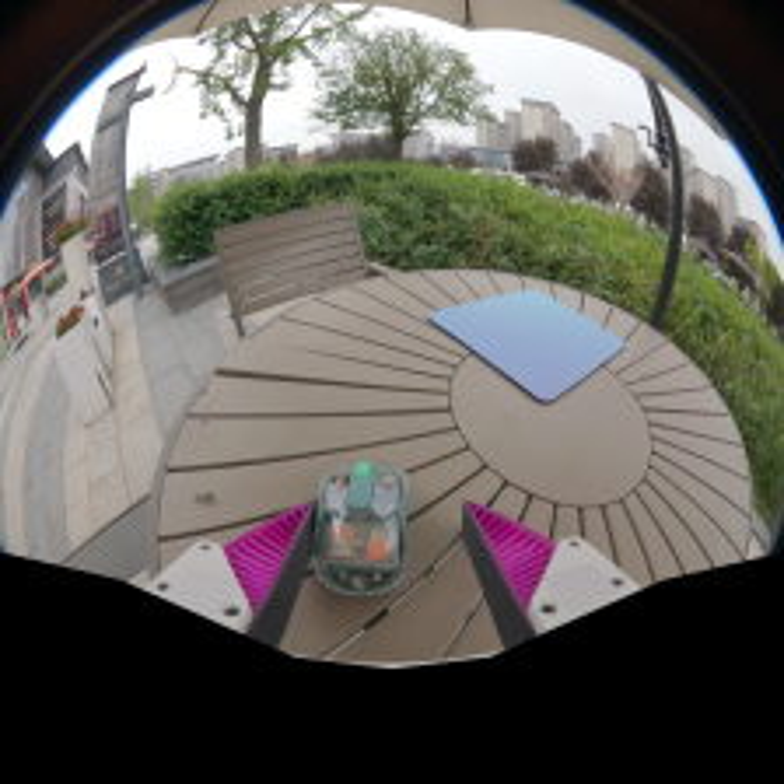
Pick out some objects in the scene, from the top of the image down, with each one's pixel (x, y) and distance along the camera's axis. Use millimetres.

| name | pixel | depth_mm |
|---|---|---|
| brown wooden chair | [295, 253] | 862 |
| blue mouse pad | [530, 337] | 378 |

